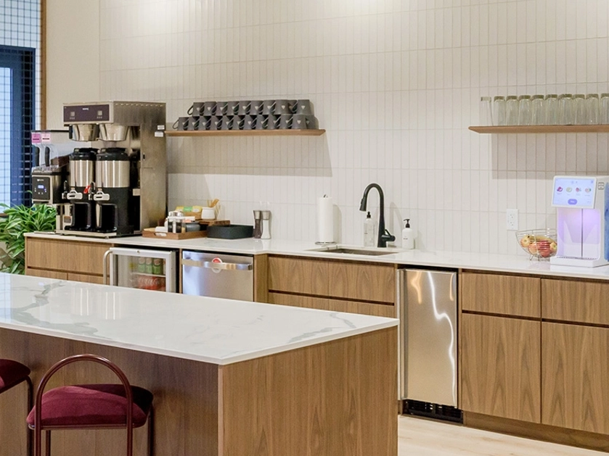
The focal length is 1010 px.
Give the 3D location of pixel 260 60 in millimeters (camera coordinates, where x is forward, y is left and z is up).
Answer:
(6852, 297, 1150)

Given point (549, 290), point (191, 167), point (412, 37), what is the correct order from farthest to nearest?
point (191, 167), point (412, 37), point (549, 290)

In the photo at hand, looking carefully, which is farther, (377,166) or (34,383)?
(377,166)

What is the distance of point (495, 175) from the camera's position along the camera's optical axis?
226 inches

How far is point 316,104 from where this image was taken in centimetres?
656

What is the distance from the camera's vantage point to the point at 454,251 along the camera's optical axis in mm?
5915

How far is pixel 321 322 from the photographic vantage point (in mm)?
3527

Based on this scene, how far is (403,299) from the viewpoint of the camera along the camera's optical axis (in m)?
5.52

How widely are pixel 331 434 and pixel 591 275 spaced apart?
6.48ft

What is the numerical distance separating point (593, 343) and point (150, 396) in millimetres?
2367

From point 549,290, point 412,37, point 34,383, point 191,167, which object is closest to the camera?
point 34,383

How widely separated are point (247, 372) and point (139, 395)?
1.77 feet

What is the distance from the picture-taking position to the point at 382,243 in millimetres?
6172

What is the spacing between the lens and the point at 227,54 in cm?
703

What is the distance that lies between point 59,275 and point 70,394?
4.00 metres

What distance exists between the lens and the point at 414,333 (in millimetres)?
5495

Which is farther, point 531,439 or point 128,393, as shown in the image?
point 531,439

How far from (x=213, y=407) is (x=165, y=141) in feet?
14.1

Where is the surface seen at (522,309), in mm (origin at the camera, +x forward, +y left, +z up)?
(5056, -1097, -405)

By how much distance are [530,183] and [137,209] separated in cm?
288

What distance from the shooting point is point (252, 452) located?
10.0ft

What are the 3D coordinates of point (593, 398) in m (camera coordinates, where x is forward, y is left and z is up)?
(4.86, -1.39, -0.82)

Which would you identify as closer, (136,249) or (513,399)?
(513,399)
